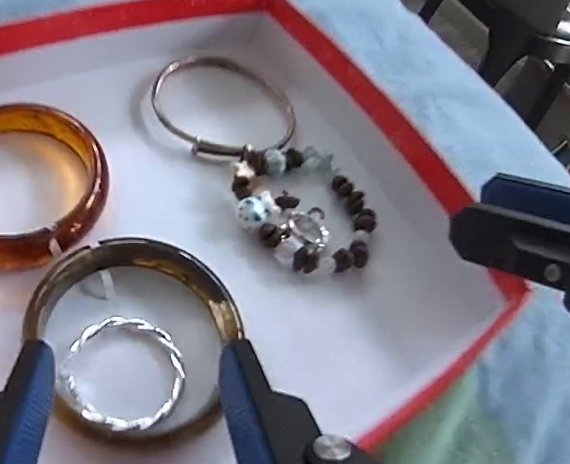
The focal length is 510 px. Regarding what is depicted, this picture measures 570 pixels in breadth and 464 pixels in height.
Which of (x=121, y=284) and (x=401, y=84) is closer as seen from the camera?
(x=121, y=284)

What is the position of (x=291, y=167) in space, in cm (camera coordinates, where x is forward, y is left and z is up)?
(23.1, -0.3, 2.9)

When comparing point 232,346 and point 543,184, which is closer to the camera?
point 232,346

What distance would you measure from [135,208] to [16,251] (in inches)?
2.06

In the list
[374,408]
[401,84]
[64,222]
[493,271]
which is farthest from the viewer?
[401,84]

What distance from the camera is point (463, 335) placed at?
0.217 meters

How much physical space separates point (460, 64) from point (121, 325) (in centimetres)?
34.3

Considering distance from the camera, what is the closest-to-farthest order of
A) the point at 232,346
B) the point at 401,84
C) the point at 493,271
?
the point at 232,346
the point at 493,271
the point at 401,84

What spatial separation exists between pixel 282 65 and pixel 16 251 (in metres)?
0.173

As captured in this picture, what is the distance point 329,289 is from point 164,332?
0.071 meters

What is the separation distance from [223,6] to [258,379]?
0.208 meters

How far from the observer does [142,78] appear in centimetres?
23.1

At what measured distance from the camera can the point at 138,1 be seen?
213 millimetres

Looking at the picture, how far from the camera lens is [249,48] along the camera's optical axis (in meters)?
0.267

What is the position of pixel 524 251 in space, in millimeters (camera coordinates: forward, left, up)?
(138, -72, -6)

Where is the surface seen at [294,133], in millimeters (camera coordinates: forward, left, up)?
(248, -6, 48)

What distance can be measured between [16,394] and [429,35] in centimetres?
40.6

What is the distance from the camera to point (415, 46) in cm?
36.4

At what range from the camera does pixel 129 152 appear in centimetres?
20.7

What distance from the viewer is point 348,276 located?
0.214m

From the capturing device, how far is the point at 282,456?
0.260 feet

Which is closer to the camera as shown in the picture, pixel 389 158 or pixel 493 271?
pixel 493 271

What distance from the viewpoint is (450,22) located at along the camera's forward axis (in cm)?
168.3
